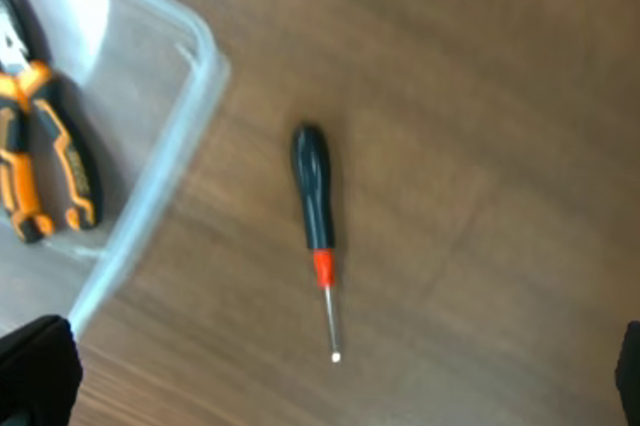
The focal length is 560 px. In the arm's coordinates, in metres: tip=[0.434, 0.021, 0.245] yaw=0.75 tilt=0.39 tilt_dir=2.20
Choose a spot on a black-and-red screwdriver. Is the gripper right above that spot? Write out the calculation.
Black-and-red screwdriver: at (311, 150)
Going straight down, the gripper lands at: (332, 181)
Offset right in the image ≈ -0.013 m
Offset up in the image ≈ 0.020 m
Image right, in the arm's axes = (cos(yaw), sin(yaw)) = (cos(0.75), sin(0.75)) = (0.732, 0.682)
Image up, in the arm's axes = (-sin(yaw), cos(yaw)) = (-0.682, 0.732)
Move = offset right × image right + offset up × image up = -0.013 × (0.732, 0.682) + 0.020 × (-0.682, 0.732) = (-0.023, 0.006) m
Goal = tip + move = (0.434, 0.021) + (-0.023, 0.006) = (0.411, 0.027) m
Distance to move = √((-0.023)² + 0.006²) = 0.024 m
Lined up (within 0.02 m)? 0.024 ≥ 0.02, so no
